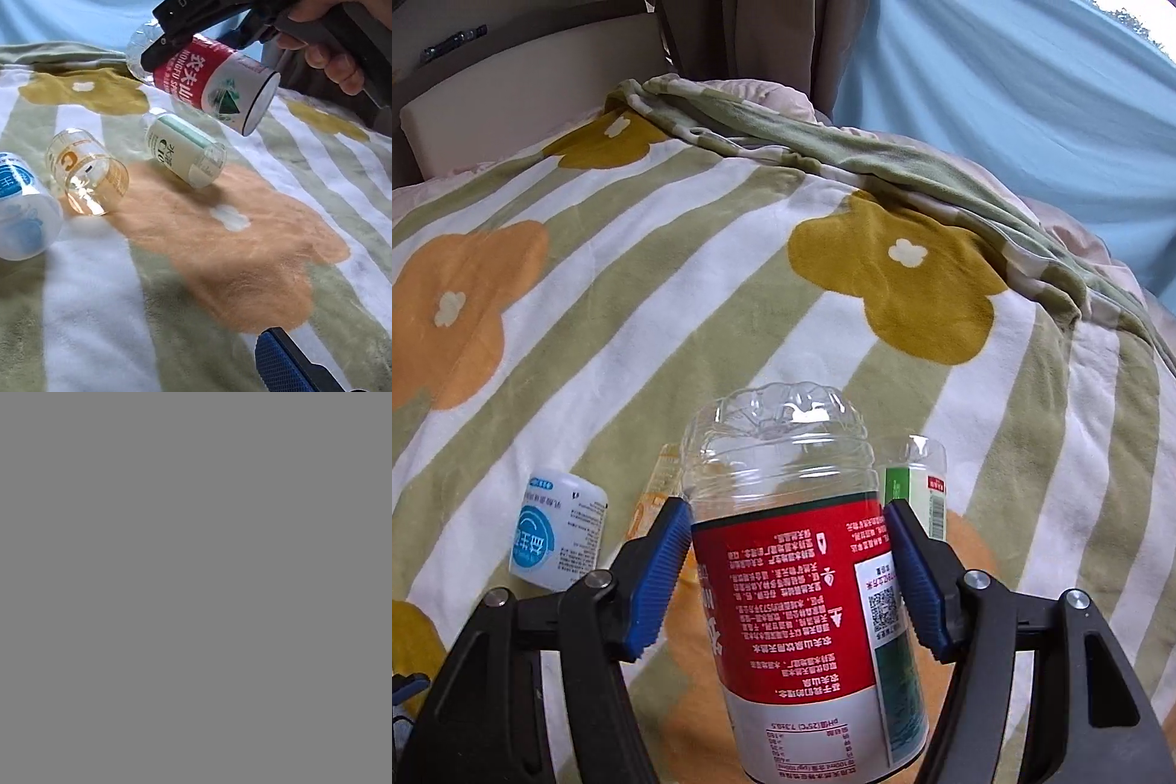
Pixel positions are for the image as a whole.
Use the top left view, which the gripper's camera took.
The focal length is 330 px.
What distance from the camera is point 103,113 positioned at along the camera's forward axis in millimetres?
513

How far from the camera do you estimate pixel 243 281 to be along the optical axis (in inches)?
10.70

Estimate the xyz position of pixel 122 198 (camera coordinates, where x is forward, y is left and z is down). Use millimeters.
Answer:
(330, 73, 2)

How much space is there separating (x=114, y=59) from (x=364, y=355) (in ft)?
2.279

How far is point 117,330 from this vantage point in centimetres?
19.2

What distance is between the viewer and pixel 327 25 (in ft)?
0.588

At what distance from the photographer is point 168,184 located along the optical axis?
0.382 metres

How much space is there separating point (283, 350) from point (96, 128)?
0.429 meters

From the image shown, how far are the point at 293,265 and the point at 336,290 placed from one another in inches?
1.95

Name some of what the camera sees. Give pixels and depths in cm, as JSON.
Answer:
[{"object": "flowered blanket", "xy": [96, 335], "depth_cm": 18.3}]

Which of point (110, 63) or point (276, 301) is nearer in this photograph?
point (276, 301)

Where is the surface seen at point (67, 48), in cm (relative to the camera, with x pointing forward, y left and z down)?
(68.2, 27.7, -35.2)

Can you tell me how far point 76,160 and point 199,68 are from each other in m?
0.133

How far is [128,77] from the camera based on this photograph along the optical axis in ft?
2.185

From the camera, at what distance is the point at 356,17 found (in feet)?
0.542

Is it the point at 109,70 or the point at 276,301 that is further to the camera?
the point at 109,70

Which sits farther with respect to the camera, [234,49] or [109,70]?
[109,70]

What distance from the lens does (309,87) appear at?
1.256 meters
